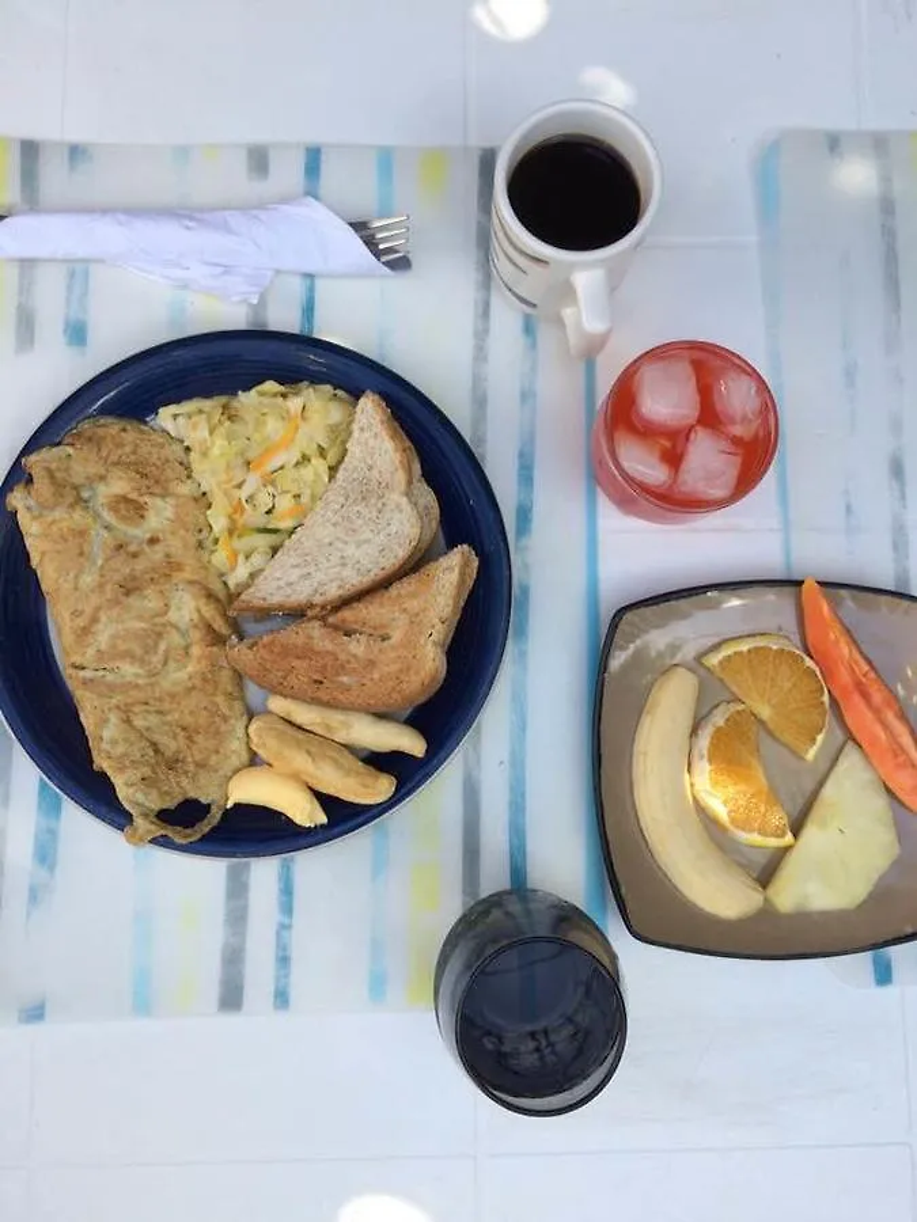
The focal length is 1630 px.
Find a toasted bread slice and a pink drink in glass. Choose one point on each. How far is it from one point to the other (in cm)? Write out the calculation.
Toasted bread slice: pixel (370, 644), depth ≈ 79.3 cm
Pink drink in glass: pixel (684, 432), depth ≈ 79.1 cm
Difference across the image ≈ 18.4 cm
Depth difference = 79.3 − 79.1 = 0.2 cm
Distance = √(difference across the image² + depth difference²) = √(18.4² + 0.2²) = 18.4 cm
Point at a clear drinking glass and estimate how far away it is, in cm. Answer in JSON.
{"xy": [531, 1002], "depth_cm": 77.7}
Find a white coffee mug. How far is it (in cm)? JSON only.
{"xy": [550, 264], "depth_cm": 75.9}
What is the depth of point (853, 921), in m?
0.812
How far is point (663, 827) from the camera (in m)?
0.798
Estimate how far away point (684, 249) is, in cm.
85.2
